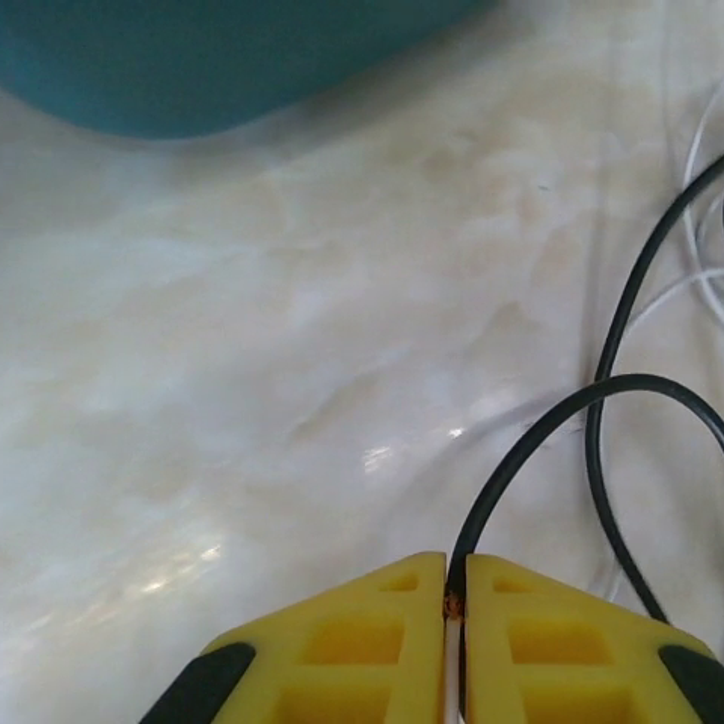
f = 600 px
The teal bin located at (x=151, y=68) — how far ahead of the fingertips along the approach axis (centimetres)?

~3.1 centimetres

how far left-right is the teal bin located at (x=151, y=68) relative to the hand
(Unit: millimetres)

47 millimetres to the left

